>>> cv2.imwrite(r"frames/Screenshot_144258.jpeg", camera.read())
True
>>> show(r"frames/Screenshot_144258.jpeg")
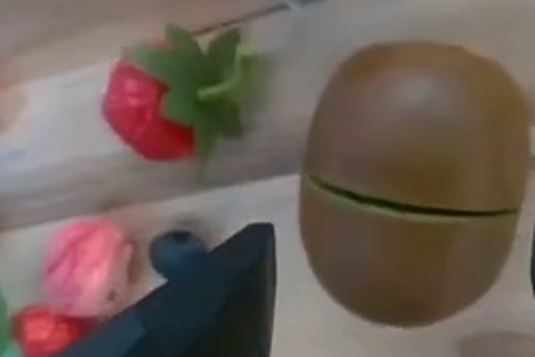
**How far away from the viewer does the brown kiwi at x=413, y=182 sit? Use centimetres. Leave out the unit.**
13.5

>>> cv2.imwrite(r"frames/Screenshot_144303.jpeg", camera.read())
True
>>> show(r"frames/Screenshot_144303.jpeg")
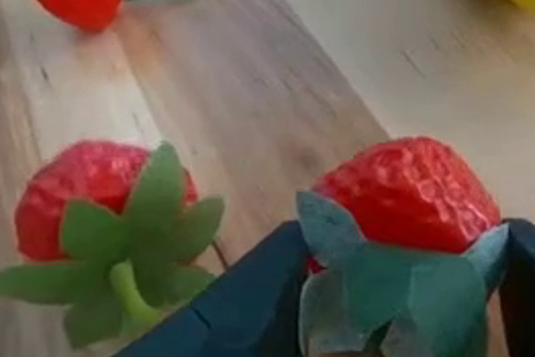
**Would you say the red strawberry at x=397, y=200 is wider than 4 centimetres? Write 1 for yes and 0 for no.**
0

